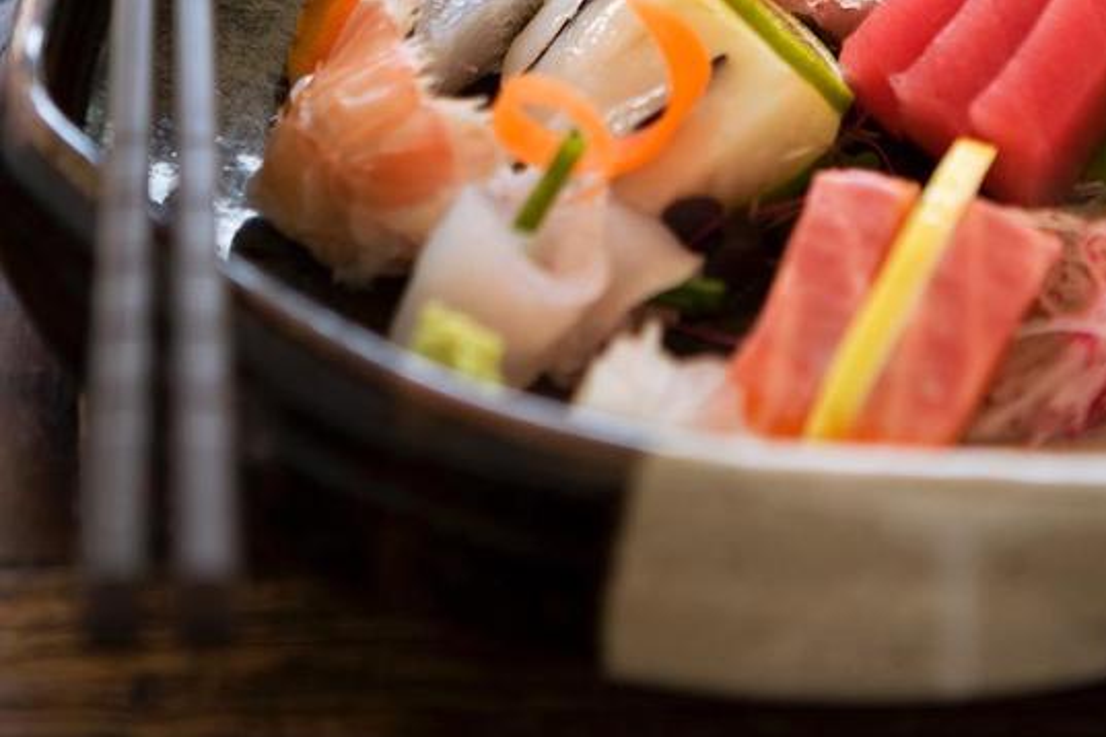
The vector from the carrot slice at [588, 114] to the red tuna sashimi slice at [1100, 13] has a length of 3.5 inches.
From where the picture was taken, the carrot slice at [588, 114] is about 23.0 inches away.
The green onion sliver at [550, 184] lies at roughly 22.4 inches from the camera.
